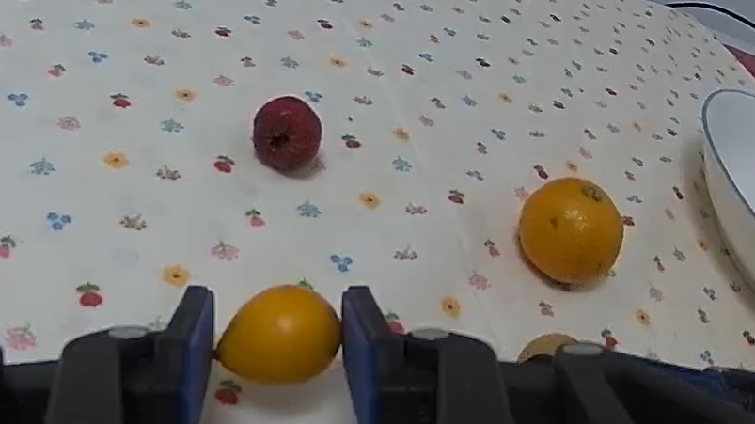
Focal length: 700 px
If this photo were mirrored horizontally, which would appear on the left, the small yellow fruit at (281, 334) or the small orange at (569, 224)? The small orange.
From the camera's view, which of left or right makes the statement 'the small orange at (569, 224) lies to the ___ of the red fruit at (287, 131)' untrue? Left.
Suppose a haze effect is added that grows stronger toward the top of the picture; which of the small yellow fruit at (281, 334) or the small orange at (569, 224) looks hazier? The small orange.
